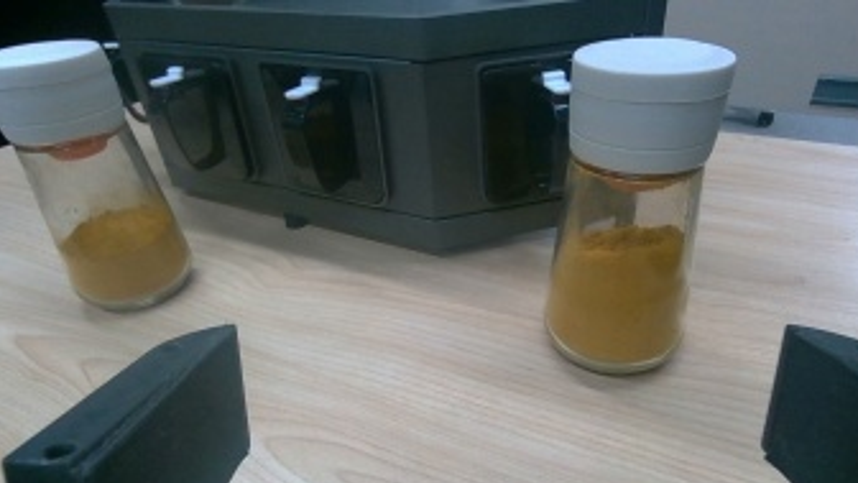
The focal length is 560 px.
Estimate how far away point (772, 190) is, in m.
0.446
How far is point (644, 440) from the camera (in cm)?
23.7
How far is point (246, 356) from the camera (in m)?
0.300
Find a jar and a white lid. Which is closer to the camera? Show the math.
Jar: pixel (649, 83), depth ≈ 19.4 cm
White lid: pixel (44, 83), depth ≈ 26.7 cm
Comparison: 19.4 < 26.7
Answer: jar
